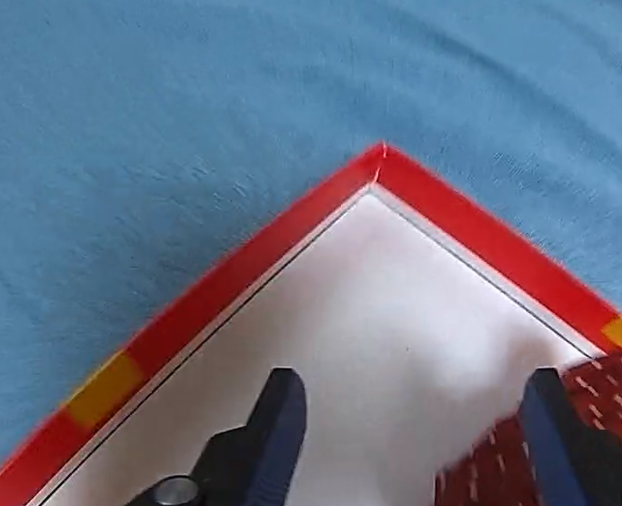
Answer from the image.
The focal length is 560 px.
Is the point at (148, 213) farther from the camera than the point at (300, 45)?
no
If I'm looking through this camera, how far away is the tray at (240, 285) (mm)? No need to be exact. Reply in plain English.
The camera is 193 mm from the tray at (240, 285).
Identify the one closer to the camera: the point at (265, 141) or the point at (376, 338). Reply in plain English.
Going with the point at (376, 338).
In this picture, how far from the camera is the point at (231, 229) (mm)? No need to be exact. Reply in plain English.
Roughly 217 mm from the viewpoint.
